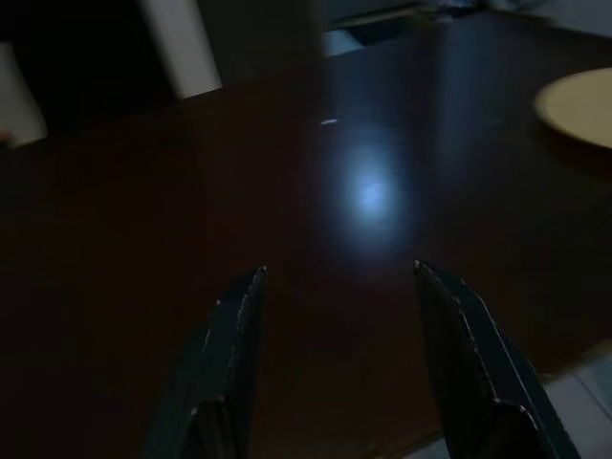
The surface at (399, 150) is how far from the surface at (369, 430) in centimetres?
28.8 centimeters.
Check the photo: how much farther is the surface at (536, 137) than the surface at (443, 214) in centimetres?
6.6 centimeters.
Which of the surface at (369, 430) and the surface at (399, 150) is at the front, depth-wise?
The surface at (369, 430).
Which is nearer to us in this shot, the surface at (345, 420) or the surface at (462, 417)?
The surface at (462, 417).
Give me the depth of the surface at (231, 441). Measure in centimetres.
6.9 centimeters.
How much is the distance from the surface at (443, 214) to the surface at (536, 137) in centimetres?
15.7 centimeters.
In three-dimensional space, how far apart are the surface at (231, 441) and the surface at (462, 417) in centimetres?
4.3 centimeters.
